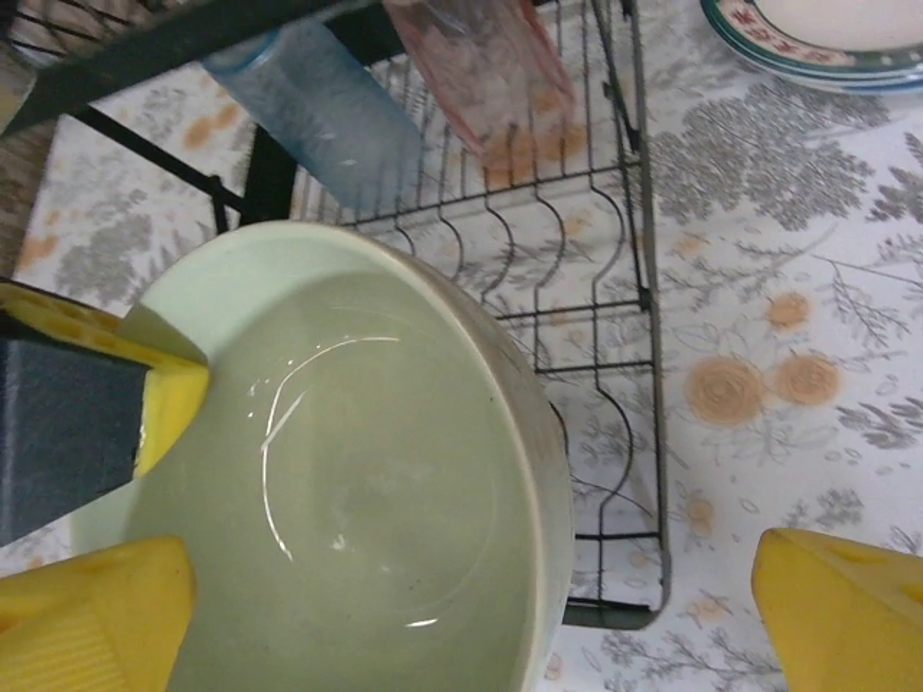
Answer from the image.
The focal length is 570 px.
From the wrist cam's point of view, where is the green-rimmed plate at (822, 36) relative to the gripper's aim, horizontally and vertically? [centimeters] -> Right: 20.6 cm; up: 9.7 cm
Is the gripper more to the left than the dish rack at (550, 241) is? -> Yes
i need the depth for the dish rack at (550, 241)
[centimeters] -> 37.7 cm
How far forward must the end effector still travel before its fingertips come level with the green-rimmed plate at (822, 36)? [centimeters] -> 29.3 cm
